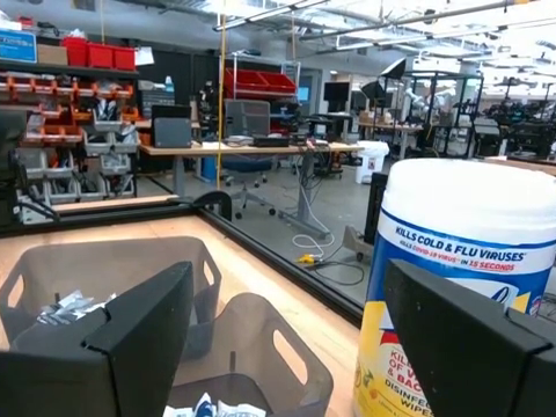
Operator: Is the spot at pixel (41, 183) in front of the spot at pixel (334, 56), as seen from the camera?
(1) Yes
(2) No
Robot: 1
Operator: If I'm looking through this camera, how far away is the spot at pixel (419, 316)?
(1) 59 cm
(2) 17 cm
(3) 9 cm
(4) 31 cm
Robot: 3
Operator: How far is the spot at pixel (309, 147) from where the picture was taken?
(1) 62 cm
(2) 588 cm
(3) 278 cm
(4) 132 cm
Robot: 3
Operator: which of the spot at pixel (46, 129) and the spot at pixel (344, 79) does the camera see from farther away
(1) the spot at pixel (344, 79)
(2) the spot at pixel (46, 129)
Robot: 1
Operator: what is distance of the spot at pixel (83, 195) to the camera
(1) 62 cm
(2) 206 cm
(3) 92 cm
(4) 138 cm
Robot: 2
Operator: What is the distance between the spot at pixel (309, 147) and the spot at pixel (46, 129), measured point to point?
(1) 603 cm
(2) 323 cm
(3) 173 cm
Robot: 3
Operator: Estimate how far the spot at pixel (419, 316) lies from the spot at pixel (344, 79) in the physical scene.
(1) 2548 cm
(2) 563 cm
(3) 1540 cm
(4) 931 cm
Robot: 2
